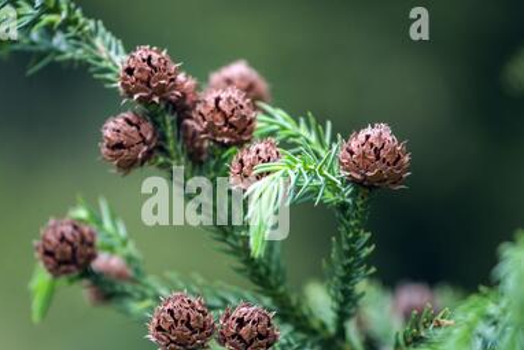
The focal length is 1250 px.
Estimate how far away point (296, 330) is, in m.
0.354
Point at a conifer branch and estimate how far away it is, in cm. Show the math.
Location: (349, 258)
Edges: (339, 336), (357, 188)
Span in pixels = sqrt((357 - 339)^2 + (336 - 188)^2) = 149 px
Real span: about 4.0 cm
Depth = focal length * real span / span in pixels = 1250 * 4.0 / 149 = 33.6 cm
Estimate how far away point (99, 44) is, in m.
0.352
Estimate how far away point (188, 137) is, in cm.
34.3
